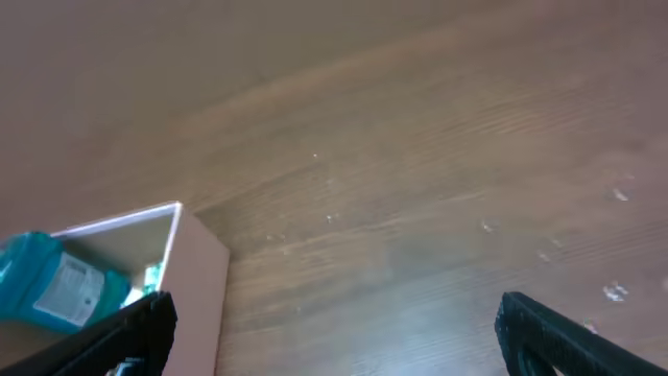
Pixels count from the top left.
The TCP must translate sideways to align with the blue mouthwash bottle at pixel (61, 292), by 26.6 cm to the left.
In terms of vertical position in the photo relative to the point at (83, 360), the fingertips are further up.
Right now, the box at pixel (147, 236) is 34.1 cm from the gripper tips.
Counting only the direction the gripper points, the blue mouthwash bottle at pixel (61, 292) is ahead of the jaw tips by 18.2 cm.
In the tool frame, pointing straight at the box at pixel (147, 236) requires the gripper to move down.
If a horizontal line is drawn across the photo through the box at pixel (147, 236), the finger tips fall below it.
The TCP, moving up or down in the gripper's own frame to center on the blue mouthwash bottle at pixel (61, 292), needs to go 16.0 cm down.
